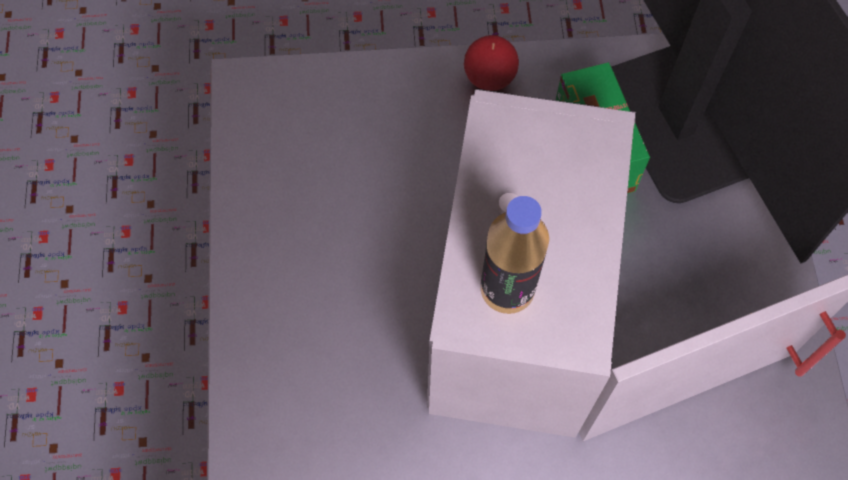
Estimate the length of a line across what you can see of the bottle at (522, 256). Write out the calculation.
Real size ≈ 5.2 cm
Endpoints: (486, 247), (543, 261)
Size in the image = √((543 − 486)² + (261 − 247)²) = 59 px
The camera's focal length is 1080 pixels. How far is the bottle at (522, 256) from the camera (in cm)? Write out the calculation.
Distance = focal length × real size / size in the image = 1080 × 5.2 / 59 = 95.2 cm
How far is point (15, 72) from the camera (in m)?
2.344
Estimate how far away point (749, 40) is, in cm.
121.2
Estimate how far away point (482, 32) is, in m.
2.398
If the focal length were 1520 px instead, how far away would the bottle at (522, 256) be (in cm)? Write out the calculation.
Distance = focal length × real size / size in the image = 1520 × 5.2 / 59 = 134.0 cm
